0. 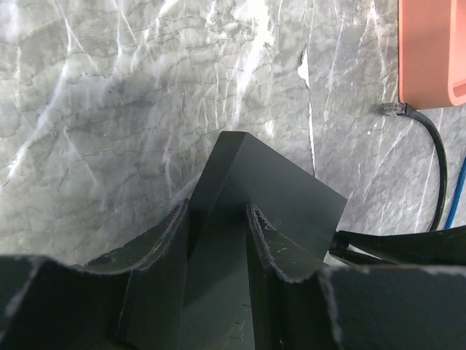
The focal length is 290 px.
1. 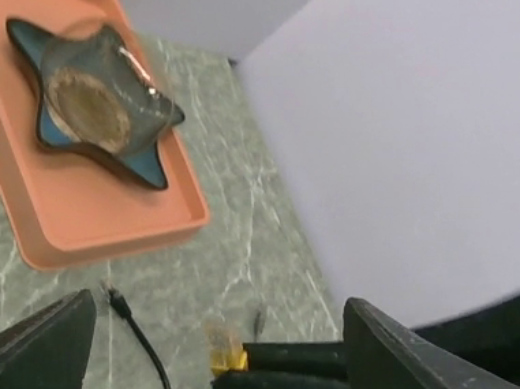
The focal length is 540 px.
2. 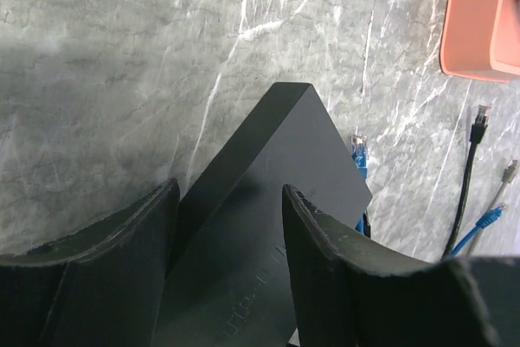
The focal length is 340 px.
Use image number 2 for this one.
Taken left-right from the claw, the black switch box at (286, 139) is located 2.6cm right.
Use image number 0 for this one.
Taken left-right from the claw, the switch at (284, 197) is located 3.5cm right.
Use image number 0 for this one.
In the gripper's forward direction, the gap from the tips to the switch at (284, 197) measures 1.2cm.
